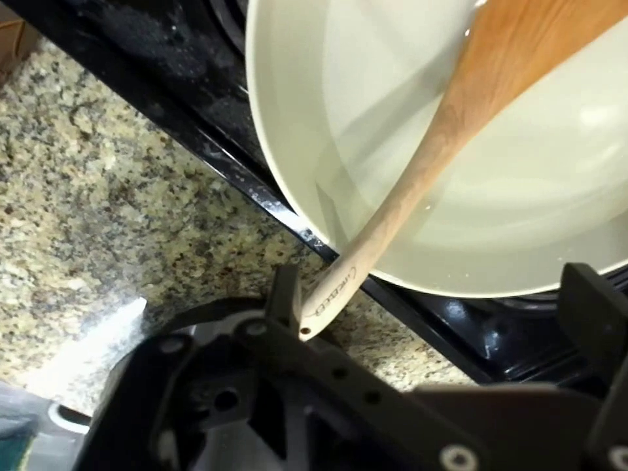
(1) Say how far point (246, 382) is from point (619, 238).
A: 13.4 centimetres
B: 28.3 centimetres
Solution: B
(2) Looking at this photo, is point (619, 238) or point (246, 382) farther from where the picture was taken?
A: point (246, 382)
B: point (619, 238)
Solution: B
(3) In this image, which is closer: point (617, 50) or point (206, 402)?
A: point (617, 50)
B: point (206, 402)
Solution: B
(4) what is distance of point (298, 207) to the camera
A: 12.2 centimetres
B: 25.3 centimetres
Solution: B
